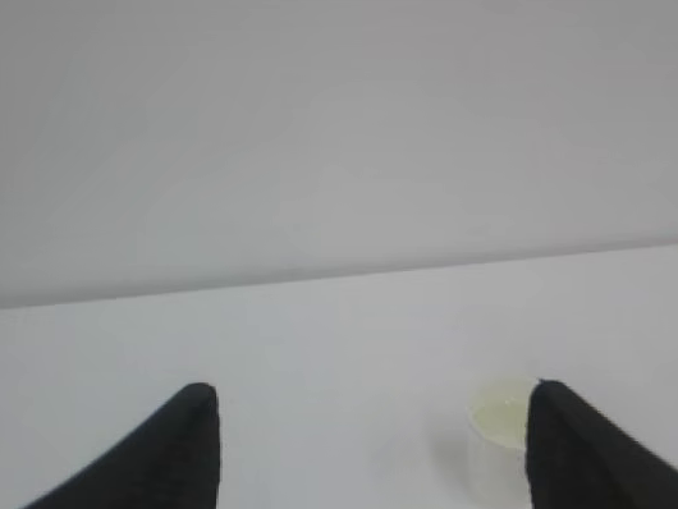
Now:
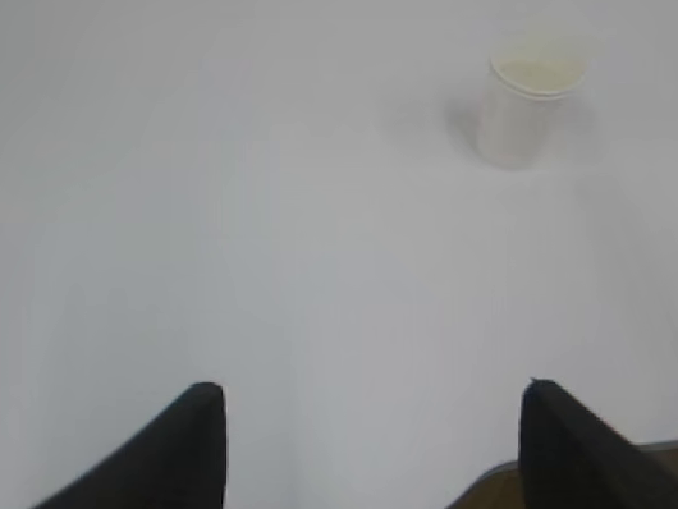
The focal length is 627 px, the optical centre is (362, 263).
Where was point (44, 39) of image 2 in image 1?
[28, 404]
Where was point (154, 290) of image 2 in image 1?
out of view
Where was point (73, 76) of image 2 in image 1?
[53, 445]
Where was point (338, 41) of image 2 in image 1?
[316, 372]
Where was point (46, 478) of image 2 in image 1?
out of view
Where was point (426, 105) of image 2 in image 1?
[406, 438]
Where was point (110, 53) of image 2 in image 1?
[92, 413]
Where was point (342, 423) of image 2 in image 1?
out of view
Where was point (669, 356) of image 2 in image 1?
out of view
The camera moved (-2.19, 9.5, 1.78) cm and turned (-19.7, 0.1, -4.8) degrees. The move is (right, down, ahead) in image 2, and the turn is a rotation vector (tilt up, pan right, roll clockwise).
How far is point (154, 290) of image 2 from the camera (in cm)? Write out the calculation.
Match in image 1: out of view, so can't triangulate
Depth by eye ≈ 38.8 cm
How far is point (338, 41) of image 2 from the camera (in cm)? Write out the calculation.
Match in image 1: (316, 372)
Lens distortion: small
With the camera's turn undone = (316, 372) rotated by (19.7, -0.1, 4.8) degrees = (315, 150)
Shift in y = 150 - 41 = 109 px
Pixels from centre = 150 - 263 = -113 px
Depth = (focal length * move down - pixels from centre * move ahead) / shift = (627 * 9.5 - (-113) * 1.78) / 109 = (5956.5 - (-201.14)) / 109 = 6157.64 / 109 = 56.5 cm
